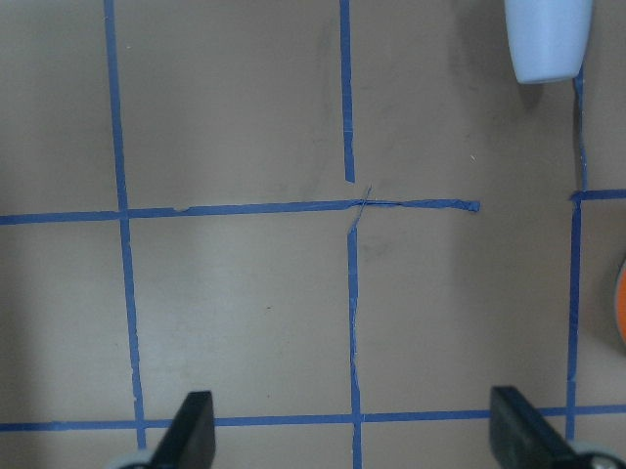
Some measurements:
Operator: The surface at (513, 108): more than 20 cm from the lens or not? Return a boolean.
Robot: true
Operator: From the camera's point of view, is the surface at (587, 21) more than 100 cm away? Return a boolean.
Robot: false
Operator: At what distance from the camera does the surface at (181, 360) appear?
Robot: 50.4 cm
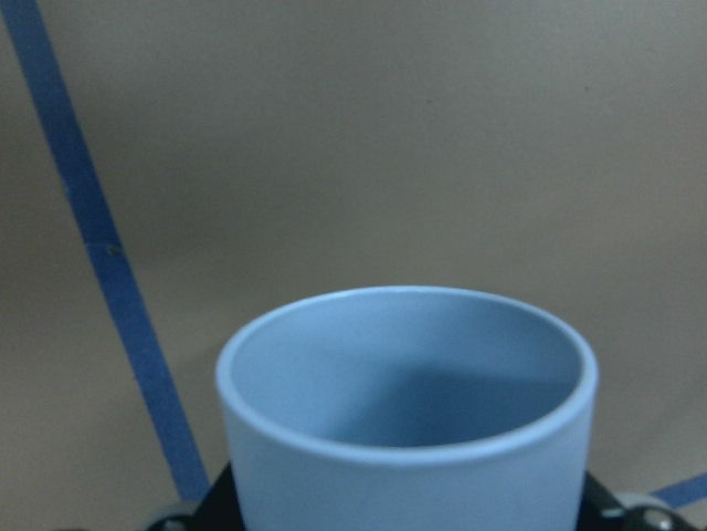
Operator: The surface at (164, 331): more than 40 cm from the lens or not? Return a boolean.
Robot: false
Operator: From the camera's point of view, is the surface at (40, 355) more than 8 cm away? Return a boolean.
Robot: true
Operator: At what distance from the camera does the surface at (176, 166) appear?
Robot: 15.5 cm
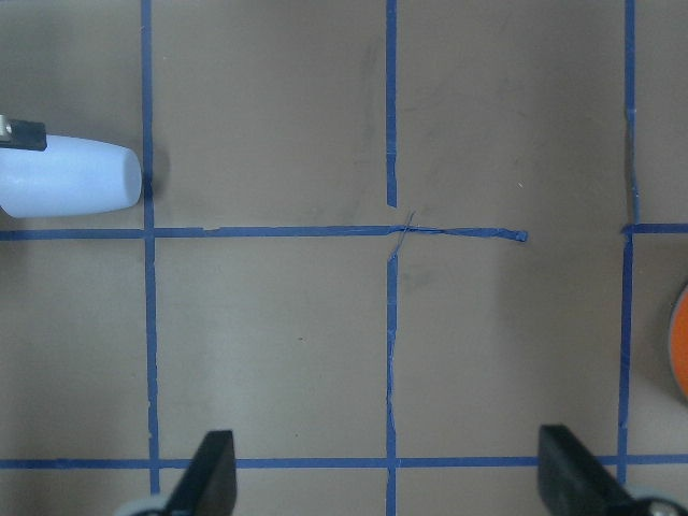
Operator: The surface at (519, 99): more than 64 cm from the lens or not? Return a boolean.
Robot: false
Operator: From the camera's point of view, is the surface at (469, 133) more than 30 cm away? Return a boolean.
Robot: true
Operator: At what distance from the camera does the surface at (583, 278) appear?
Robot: 50.3 cm
